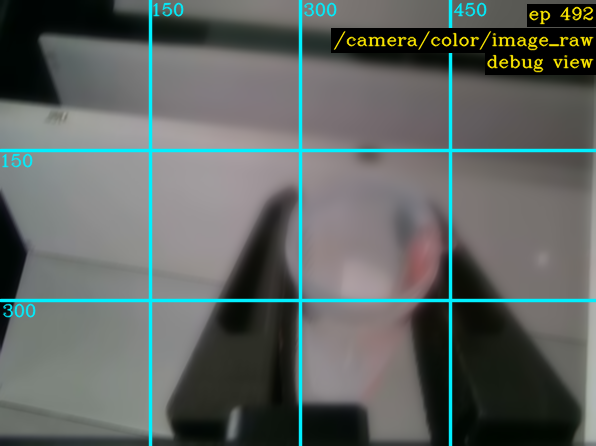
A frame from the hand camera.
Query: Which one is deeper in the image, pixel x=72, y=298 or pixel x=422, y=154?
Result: pixel x=72, y=298
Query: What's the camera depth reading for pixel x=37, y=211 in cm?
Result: 102.0
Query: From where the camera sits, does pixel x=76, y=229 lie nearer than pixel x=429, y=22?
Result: yes
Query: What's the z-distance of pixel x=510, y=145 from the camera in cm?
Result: 96.7
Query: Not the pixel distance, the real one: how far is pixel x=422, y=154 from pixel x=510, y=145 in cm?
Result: 31.3
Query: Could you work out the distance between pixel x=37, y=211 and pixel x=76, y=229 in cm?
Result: 10.2
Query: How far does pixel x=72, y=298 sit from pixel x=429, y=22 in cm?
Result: 133.4
